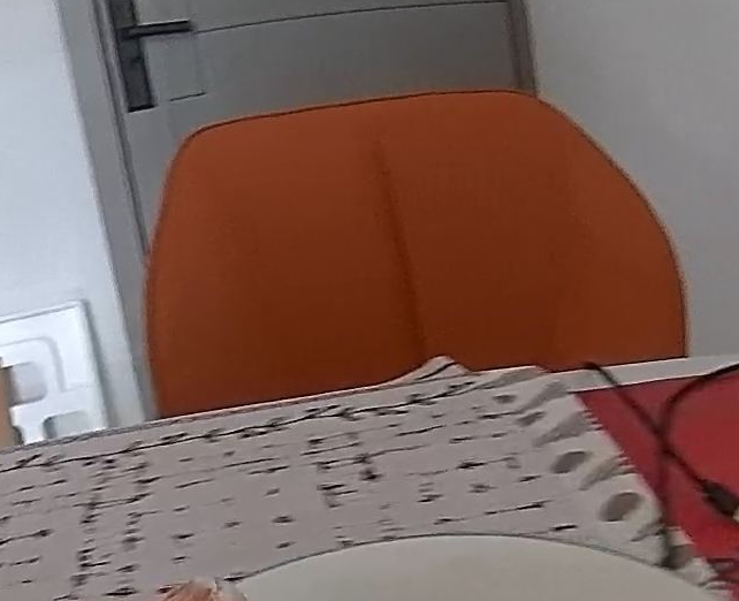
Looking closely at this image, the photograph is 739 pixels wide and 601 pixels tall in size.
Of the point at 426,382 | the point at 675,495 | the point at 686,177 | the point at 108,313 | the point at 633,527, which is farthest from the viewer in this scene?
the point at 108,313

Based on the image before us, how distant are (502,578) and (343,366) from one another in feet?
1.557

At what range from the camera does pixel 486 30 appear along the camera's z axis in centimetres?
166.0

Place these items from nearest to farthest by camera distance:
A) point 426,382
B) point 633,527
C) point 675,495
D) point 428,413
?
1. point 633,527
2. point 675,495
3. point 428,413
4. point 426,382

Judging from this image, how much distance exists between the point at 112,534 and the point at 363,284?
42.2cm

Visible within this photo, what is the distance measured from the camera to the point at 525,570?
0.832 feet

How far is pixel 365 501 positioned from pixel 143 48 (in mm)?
1369

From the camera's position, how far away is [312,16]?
5.220 feet

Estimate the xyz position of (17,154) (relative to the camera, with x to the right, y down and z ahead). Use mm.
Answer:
(-657, -302, 1549)

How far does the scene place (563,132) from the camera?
785mm

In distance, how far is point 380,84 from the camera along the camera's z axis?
1.643 meters

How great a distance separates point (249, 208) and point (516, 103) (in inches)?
11.11

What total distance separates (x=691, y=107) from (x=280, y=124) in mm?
687

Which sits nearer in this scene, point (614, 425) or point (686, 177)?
point (614, 425)

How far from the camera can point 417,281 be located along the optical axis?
77.3cm

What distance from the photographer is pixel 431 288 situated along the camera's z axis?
0.773 meters

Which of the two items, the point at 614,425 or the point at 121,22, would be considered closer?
the point at 614,425

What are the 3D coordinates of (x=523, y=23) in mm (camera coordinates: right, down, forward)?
(320, -563, 1659)

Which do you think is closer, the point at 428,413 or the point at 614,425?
the point at 614,425

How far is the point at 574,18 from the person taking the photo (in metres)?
1.463

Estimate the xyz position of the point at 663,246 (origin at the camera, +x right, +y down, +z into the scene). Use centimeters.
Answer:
(26.3, -5.6, 74.2)

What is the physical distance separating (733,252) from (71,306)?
1.195 meters

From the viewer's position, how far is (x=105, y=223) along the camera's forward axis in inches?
62.93
